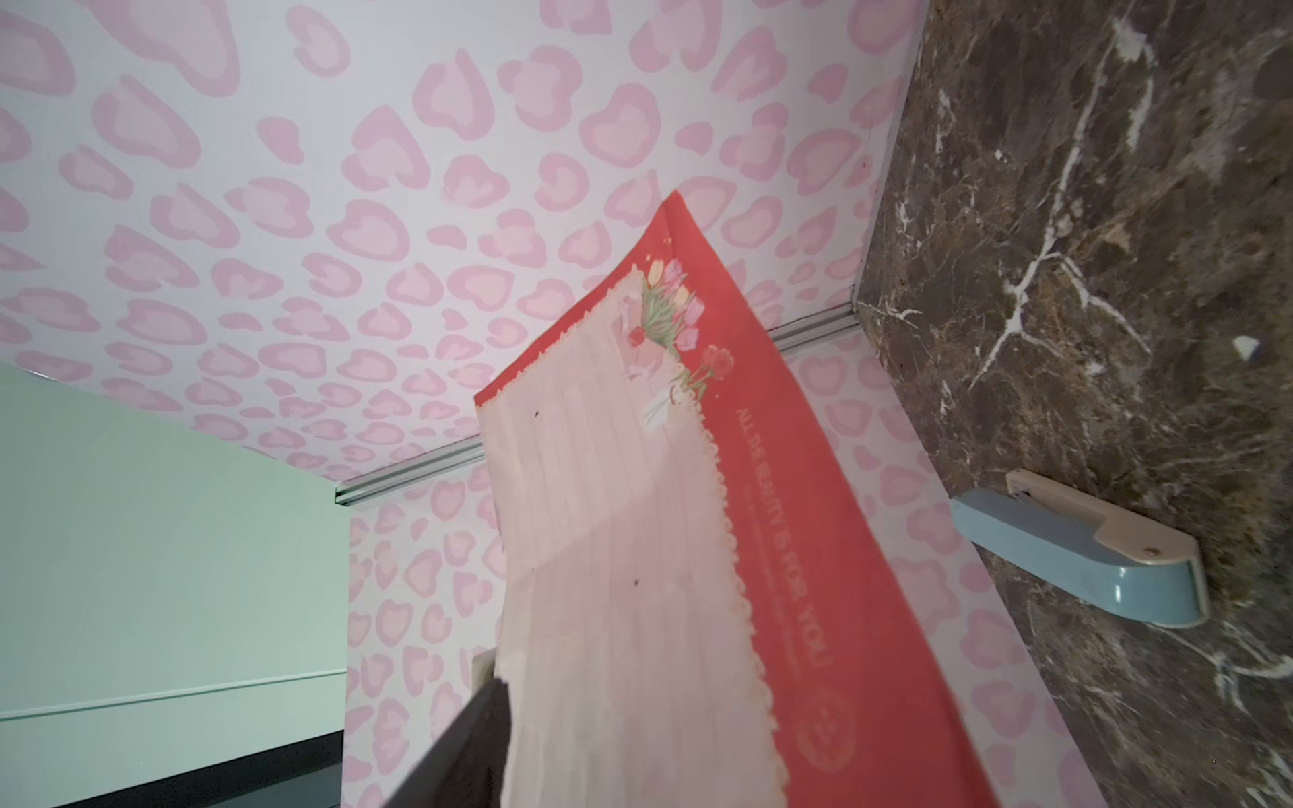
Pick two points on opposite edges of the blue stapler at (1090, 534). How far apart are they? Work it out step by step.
True size ≈ 6.5 cm
Opposite edges: (1067, 591), (1104, 501)
Size in the image = √((1104 − 1067)² + (591 − 501)²) = 97 px
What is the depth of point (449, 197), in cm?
43.2
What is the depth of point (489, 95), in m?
0.364
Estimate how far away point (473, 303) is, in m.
0.553
